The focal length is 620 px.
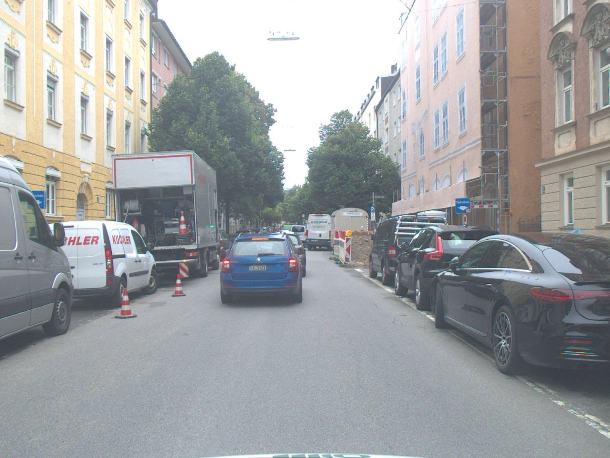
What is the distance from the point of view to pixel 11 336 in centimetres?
756

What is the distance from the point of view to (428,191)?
1461 inches

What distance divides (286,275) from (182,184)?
7738 mm

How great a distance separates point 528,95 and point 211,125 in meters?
18.1

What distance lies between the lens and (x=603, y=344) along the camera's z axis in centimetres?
593

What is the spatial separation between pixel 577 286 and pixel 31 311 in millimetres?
6598

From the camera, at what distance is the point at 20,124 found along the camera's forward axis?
22.2 metres

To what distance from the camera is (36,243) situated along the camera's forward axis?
8.45 m

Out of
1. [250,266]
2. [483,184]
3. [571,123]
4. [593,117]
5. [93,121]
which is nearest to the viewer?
[250,266]

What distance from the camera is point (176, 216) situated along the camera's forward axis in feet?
69.6

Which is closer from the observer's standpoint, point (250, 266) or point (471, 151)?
point (250, 266)

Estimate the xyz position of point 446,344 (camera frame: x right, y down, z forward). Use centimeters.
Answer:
(196, 152, 858)

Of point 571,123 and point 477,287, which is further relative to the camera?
point 571,123

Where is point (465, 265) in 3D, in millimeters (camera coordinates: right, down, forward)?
(2344, 503, 9045)

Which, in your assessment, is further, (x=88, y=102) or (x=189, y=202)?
(x=88, y=102)

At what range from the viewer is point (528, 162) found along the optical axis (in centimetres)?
2667

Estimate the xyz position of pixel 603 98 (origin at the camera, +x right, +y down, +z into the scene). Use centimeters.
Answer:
(920, -385, 1923)

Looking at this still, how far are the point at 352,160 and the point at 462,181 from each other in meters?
25.0

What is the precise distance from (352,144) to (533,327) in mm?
49153

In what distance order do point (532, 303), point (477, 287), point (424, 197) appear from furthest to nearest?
point (424, 197)
point (477, 287)
point (532, 303)

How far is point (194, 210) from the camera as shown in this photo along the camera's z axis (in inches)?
761

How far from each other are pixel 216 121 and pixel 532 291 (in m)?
31.2

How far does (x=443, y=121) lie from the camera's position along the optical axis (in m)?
33.2
